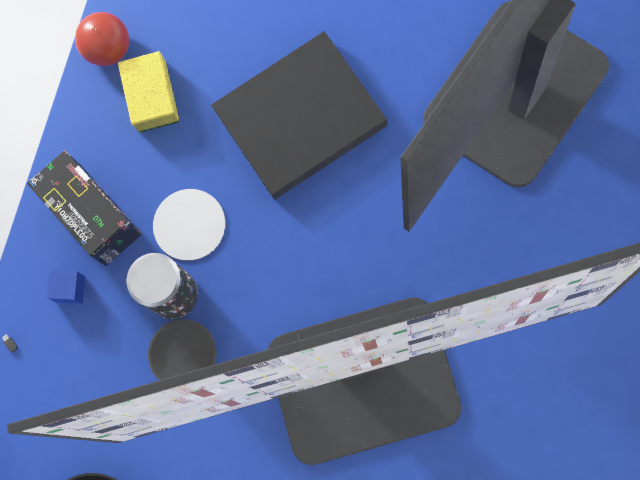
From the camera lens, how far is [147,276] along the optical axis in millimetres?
1344

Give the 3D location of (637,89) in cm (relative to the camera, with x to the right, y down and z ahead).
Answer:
(41.8, -19.8, 146.6)

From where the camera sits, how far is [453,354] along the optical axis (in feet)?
4.646

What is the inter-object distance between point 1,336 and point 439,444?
1.933 feet

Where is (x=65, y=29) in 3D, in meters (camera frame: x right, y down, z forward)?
(-0.542, -0.449, 2.373)

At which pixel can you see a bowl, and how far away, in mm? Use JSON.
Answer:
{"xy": [181, 349], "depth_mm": 1442}

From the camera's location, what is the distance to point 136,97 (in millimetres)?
1479

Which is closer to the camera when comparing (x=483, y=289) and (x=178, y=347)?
(x=483, y=289)

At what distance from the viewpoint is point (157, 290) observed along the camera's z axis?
4.395 feet

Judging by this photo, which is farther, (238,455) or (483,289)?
(238,455)

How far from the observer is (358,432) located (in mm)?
1396

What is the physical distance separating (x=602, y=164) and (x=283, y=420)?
52.9 cm

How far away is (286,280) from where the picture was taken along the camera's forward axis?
145.3 cm

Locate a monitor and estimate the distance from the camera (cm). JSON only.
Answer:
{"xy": [346, 353], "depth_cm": 104.4}

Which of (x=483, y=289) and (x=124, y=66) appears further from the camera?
(x=124, y=66)

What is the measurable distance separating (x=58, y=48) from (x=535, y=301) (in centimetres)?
158.4

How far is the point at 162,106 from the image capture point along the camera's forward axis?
1474 mm

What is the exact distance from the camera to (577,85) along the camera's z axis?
4.801ft

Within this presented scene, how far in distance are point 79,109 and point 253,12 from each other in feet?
0.897
